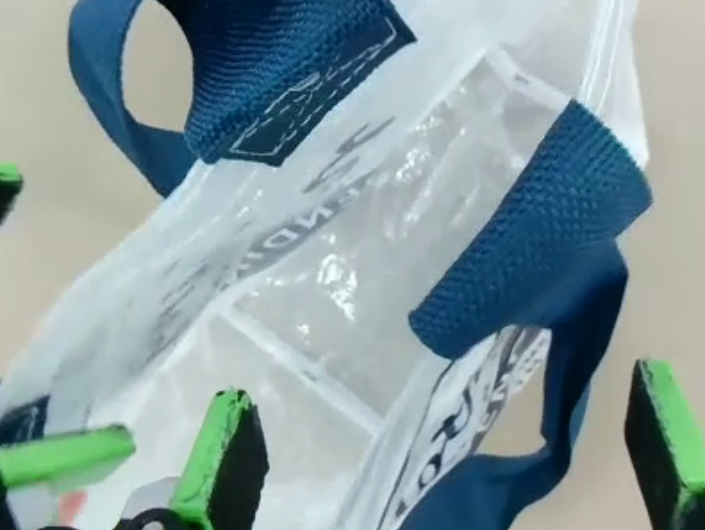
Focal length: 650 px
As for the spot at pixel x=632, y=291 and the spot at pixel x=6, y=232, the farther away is the spot at pixel x=6, y=232.
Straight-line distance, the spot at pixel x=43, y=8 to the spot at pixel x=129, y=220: 16.2 centimeters.
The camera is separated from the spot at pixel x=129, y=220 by 40.3 centimeters.
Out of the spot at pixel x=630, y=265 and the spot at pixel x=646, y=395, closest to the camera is the spot at pixel x=646, y=395.
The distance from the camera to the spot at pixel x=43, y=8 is 38.5 centimeters.
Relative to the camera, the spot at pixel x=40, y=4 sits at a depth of 38.5 centimeters.
